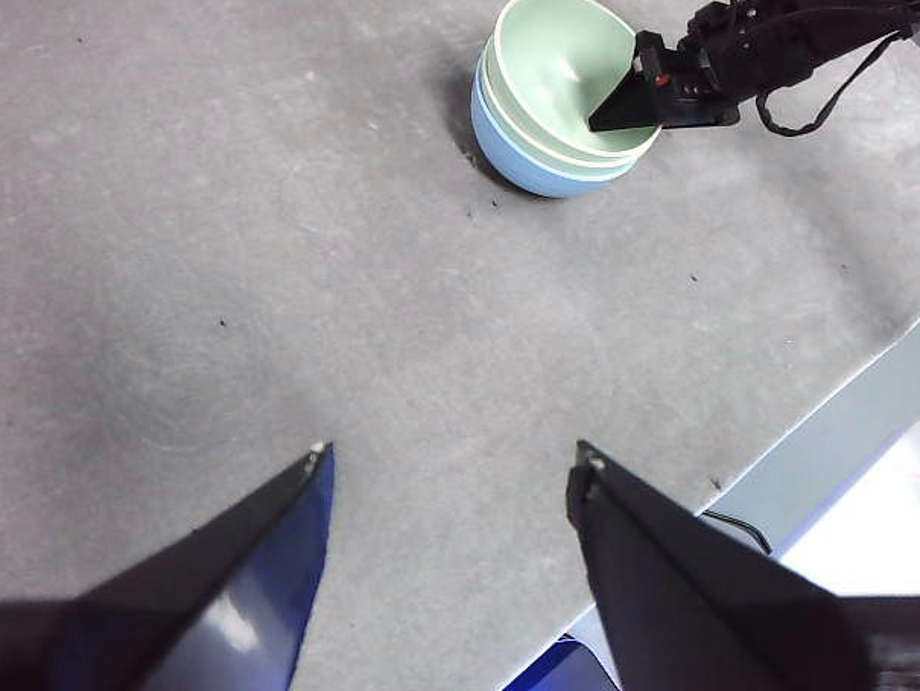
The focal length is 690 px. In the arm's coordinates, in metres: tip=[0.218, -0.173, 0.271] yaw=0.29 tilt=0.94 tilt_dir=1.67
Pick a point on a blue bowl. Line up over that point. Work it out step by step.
Blue bowl: at (519, 166)
Going straight down, the gripper lands at: (324, 646)
Offset right in the image ~ 0.100 m
Offset up in the image ~ 0.303 m
Image right, in the arm's axes = (cos(yaw), sin(yaw)) = (cos(0.29), sin(0.29)) = (0.958, 0.286)
Image up, in the arm's axes = (-sin(yaw), cos(yaw)) = (-0.286, 0.958)
Move = offset right * image right + offset up * image up = 0.100 * (0.958, 0.286) + 0.303 * (-0.286, 0.958) = (0.009, 0.319) m
New position = tip + move = (0.218, -0.173) + (0.009, 0.319) = (0.227, 0.146) m
Distance to move = sqrt(0.009**2 + 0.319**2) = 0.319 m
Already lined up (within 0.02 m)? 0.319 >= 0.02, so no
